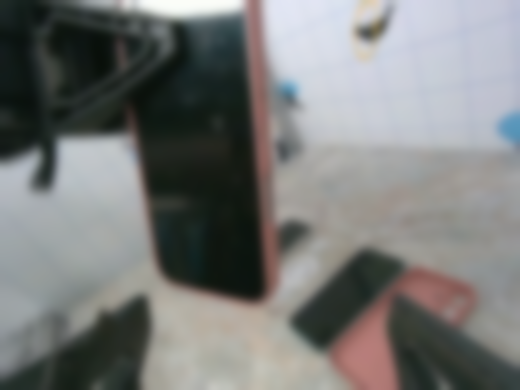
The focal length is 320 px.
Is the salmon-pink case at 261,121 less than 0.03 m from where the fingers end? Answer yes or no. no
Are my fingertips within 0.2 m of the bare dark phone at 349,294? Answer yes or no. no
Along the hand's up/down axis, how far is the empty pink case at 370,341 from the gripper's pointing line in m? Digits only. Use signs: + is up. -0.196
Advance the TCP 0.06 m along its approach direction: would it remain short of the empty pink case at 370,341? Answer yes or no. yes
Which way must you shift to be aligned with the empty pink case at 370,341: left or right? right
